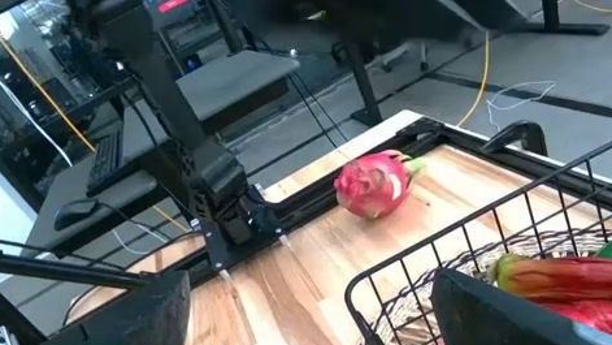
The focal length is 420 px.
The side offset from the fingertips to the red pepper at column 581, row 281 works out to 0.212 m to the right.
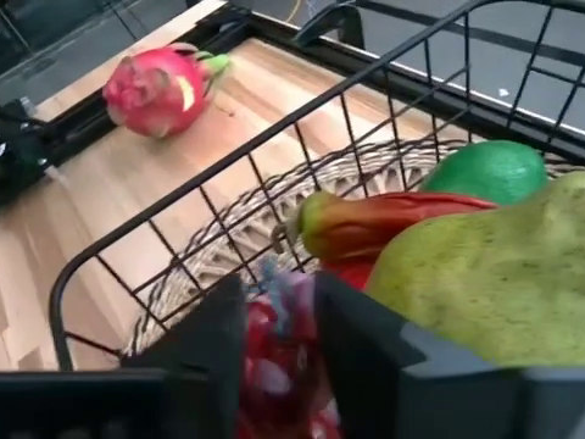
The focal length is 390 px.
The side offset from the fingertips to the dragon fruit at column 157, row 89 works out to 0.095 m to the left.
